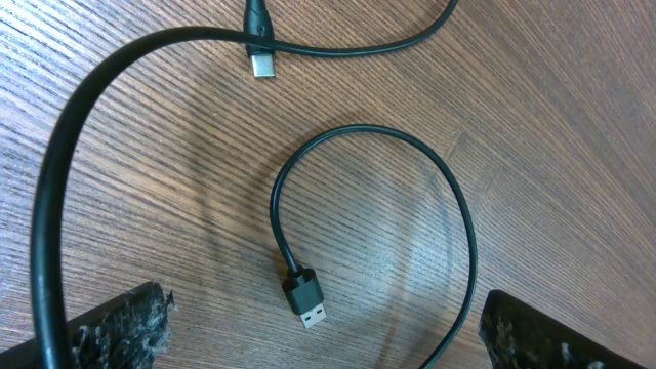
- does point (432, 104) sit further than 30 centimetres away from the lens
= No
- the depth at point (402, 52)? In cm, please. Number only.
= 15.0
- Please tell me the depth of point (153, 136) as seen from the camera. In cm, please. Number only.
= 11.6
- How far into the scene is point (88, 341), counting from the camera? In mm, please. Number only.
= 66
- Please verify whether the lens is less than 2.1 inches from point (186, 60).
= No
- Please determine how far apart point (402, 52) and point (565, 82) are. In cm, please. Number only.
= 12.0
